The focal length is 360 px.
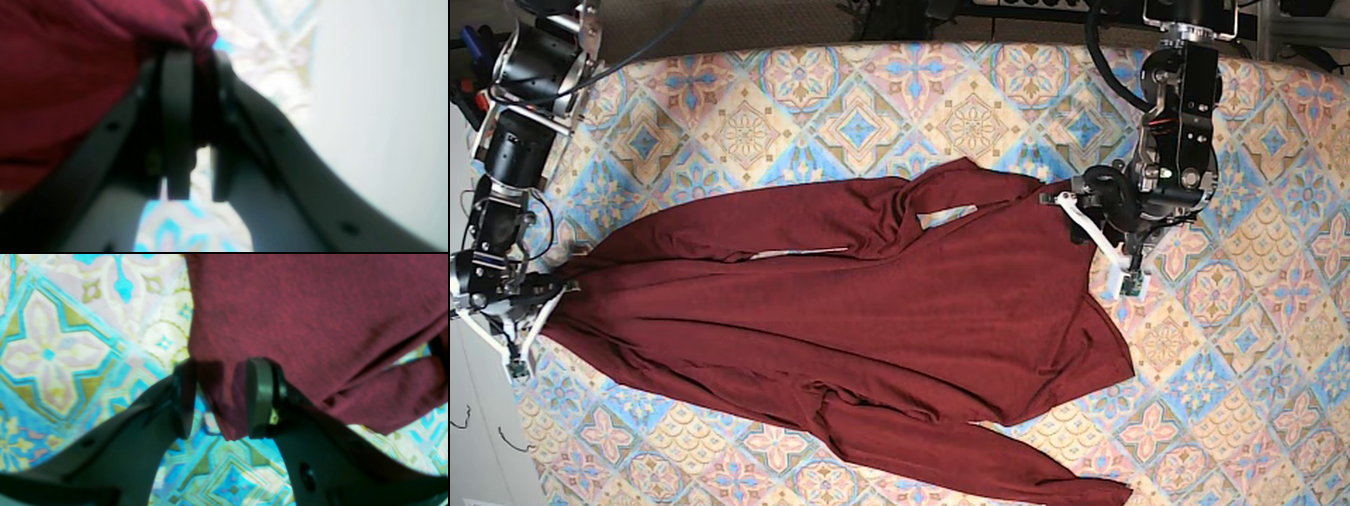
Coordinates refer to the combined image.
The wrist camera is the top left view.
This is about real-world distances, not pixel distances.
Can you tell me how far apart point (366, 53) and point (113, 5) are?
0.551 ft

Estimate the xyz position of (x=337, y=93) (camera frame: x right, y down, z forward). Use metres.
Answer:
(0.069, -0.021, 0.225)

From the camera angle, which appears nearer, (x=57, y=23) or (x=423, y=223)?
(x=57, y=23)

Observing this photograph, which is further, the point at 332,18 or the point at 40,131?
the point at 332,18

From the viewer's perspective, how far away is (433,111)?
0.272 meters

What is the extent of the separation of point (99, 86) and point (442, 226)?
0.975 feet

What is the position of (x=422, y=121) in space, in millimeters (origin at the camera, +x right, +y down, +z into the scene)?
(142, -4, 269)

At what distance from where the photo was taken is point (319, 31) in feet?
0.684

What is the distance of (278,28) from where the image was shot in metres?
0.195

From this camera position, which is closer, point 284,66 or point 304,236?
point 304,236

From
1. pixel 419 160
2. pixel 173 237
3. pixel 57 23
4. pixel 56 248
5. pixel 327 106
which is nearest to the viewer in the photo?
pixel 56 248

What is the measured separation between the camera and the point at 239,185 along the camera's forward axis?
0.315 ft

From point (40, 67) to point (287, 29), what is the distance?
0.428ft

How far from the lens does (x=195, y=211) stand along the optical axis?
0.196 metres

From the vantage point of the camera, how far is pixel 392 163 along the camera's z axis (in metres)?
0.262

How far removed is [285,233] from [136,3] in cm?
9.4

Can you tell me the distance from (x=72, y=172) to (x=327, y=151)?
18.6 cm

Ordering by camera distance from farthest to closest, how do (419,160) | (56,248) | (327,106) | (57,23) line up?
(419,160)
(327,106)
(57,23)
(56,248)

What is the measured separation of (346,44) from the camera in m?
0.220

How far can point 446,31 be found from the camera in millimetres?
260

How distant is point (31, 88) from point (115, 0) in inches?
1.84

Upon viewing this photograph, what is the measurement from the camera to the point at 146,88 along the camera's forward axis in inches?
3.70

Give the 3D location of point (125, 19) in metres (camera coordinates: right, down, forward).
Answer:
(-0.036, -0.039, 0.123)
